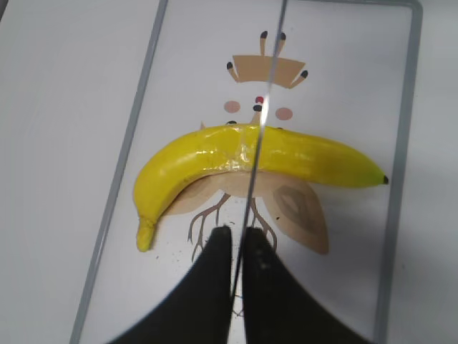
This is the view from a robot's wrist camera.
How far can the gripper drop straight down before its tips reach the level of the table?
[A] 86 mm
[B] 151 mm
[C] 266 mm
B
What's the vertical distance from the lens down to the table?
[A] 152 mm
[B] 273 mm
B
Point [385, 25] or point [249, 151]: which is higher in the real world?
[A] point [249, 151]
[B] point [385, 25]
A
